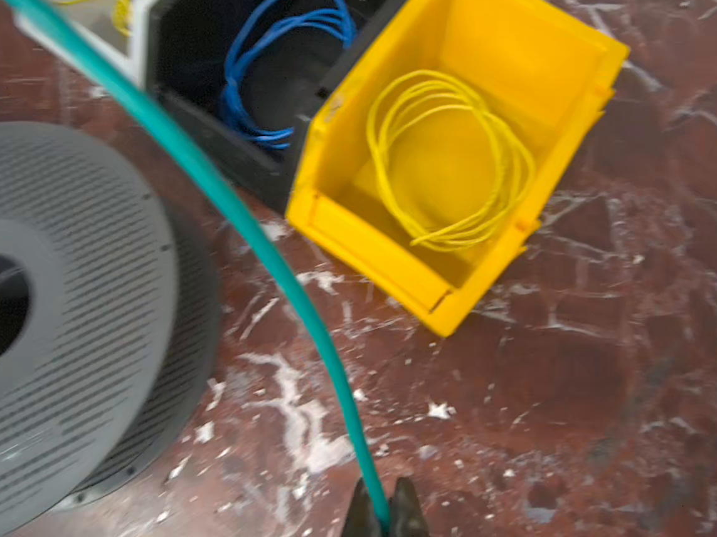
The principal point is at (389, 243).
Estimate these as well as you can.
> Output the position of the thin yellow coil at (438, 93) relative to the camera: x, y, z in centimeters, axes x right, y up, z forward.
[4.1, 10.3, 28.8]
